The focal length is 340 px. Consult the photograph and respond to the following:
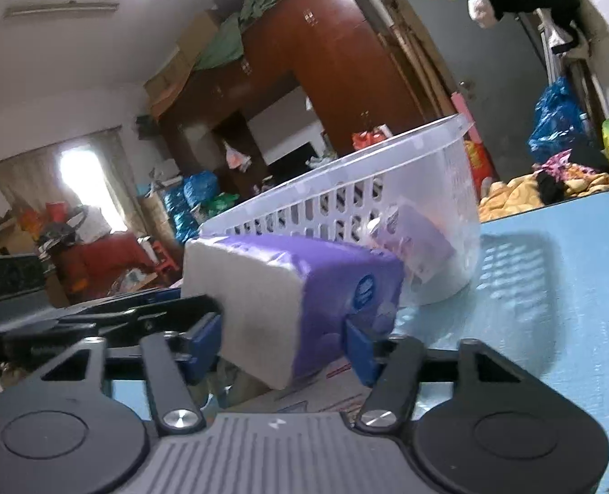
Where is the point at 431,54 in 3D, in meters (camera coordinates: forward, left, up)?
(2.301, -1.057, 1.559)

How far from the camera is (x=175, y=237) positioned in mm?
3553

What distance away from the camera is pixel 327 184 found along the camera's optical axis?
0.827 ft

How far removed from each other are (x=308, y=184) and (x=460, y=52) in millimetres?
2629

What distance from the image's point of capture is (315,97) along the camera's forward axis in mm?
2586

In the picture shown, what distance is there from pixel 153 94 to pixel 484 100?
359.0cm

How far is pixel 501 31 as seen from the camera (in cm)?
184.4

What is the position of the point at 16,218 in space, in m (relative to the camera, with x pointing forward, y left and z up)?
(2.410, 2.799, 0.278)

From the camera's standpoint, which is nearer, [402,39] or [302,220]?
[302,220]

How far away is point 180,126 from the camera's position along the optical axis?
349.2 centimetres

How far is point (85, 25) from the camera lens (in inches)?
88.40

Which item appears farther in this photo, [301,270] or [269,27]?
[269,27]

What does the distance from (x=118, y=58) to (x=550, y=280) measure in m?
4.34

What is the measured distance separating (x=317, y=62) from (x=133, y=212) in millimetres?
2629

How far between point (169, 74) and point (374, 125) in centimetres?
244.5

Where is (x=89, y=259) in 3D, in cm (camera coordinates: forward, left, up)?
(269.2, 199.2, -12.0)

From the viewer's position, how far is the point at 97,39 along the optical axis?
8.310 feet

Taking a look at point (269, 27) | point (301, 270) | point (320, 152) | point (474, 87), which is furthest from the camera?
point (320, 152)

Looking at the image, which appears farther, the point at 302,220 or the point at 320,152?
the point at 320,152

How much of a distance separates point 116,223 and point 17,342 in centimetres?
382.1

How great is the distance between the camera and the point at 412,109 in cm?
223.9

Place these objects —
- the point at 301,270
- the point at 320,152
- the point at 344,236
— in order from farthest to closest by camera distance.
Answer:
the point at 320,152
the point at 344,236
the point at 301,270

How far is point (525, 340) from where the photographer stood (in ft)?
0.54
